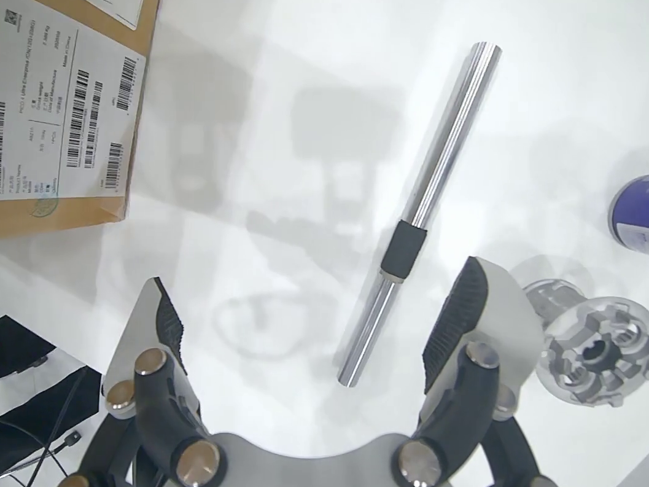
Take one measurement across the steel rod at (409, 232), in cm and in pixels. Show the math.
Physical size ≈ 23.0 cm
Edge pixels: (346, 386), (489, 43)
Size in the image = √((489 - 346)² + (386 - 43)²) = 372 px
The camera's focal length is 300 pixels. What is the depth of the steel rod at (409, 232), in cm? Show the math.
Distance from the camera = focal length · physical size / size in the image = 300 · 23.0 / 372 = 18.5 cm
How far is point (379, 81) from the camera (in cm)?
17.3
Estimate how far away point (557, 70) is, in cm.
15.2
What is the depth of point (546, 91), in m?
0.16
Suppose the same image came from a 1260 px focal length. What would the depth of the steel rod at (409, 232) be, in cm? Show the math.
Distance from the camera = focal length · physical size / size in the image = 1260 · 23.0 / 372 = 77.9 cm
